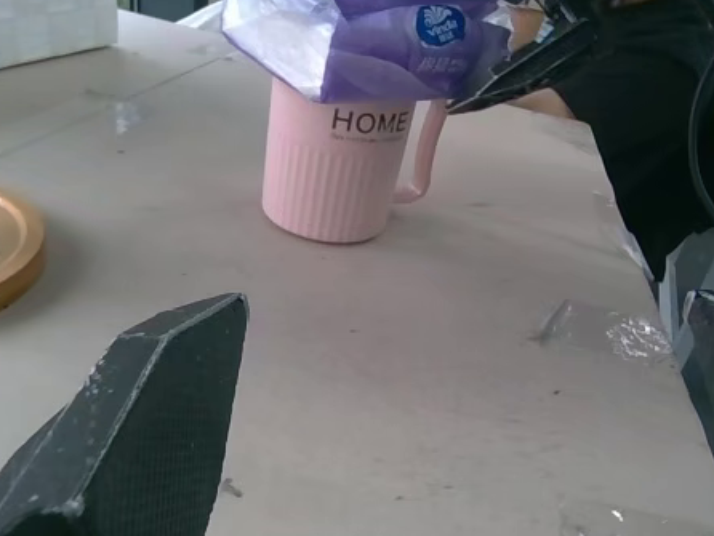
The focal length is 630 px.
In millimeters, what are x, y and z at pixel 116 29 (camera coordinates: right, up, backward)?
(-219, 218, -595)

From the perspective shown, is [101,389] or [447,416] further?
[447,416]

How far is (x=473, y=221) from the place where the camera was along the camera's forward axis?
0.40 metres

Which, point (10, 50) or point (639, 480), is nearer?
point (639, 480)

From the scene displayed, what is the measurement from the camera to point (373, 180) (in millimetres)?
331

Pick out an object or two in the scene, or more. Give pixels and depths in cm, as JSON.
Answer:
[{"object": "mug", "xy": [340, 170], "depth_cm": 32.2}]

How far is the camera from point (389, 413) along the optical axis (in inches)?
9.44

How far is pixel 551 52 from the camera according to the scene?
30.1cm

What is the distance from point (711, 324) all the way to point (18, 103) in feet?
1.55

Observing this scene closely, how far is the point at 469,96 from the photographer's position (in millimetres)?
313

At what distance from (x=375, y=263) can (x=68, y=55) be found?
14.94 inches

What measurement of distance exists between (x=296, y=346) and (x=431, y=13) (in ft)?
0.51

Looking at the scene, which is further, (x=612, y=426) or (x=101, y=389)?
(x=612, y=426)

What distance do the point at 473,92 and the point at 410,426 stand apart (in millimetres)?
169

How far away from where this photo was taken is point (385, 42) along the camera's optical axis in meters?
0.28

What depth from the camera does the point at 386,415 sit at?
0.24 metres

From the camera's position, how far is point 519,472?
0.737 feet

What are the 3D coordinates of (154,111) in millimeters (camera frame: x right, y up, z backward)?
(-149, 116, -482)
